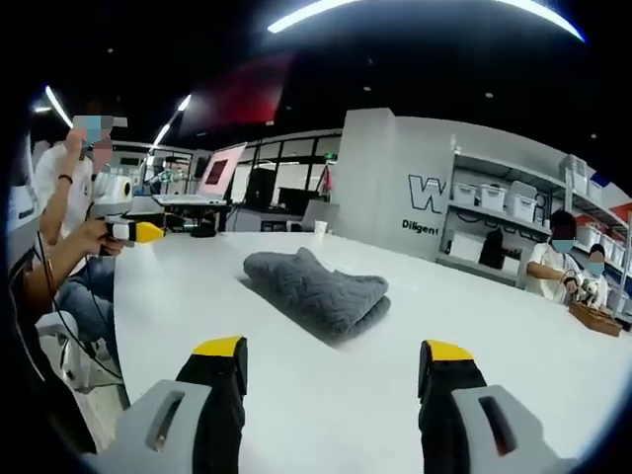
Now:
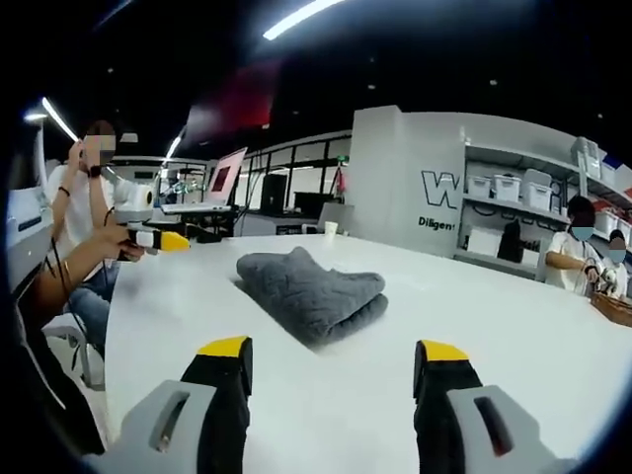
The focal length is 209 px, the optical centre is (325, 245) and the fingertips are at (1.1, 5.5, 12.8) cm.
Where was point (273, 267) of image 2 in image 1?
[285, 267]
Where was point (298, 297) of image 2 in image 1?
[318, 298]
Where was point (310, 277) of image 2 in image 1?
[324, 279]
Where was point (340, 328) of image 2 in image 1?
[355, 327]
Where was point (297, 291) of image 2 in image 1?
[316, 293]
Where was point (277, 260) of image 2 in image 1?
[288, 260]
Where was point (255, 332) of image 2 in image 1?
[266, 332]
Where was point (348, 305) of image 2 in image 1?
[363, 306]
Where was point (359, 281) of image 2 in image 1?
[367, 283]
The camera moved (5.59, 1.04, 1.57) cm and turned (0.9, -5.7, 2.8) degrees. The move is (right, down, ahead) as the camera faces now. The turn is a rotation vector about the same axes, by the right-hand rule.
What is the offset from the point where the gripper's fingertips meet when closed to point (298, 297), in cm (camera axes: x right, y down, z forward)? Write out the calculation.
In image 1: (318, 298)
Lens distortion: small
Corrected for the turn = (318, 298) rotated by (-0.9, 5.7, -2.8) degrees = (342, 301)
Disparity in x = 342 - 298 = 44 px
Pixels from centre = 342 - 325 = 17 px
Depth = (focal length × move right - pixels from centre × move ahead) / disparity = (209 × 5.59 - 17 × 1.57) / 44 = (1168.31 - 26.69) / 44 = 1141.62 / 44 = 25.9 cm
Right of the camera ≈ -3.3 cm
Down from the camera ≈ 6.6 cm
Offset = (right, down, depth) - fingertips = (-3.3, 6.6, 25.9) - (1.1, 5.5, 12.8) = (-4.4, 1.1, 13.1) cm
Between the fingers? no
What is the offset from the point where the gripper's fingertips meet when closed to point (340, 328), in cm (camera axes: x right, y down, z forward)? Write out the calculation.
In image 1: (355, 327)
Lens distortion: small
Corrected for the turn = (355, 327) rotated by (-0.9, 5.7, -2.8) degrees = (381, 330)
Disparity in x = 381 - 340 = 41 px
Pixels from centre = 381 - 325 = 56 px
Depth = (focal length × move right - pixels from centre × move ahead) / disparity = (209 × 5.59 - 56 × 1.57) / 41 = (1168.31 - 87.92) / 41 = 1080.39 / 41 = 26.4 cm
Right of the camera ≈ 2.0 cm
Down from the camera ≈ 11.0 cm
Offset = (right, down, depth) - fingertips = (2.0, 11.0, 26.4) - (1.1, 5.5, 12.8) = (0.9, 5.5, 13.6) cm
Between the fingers? no
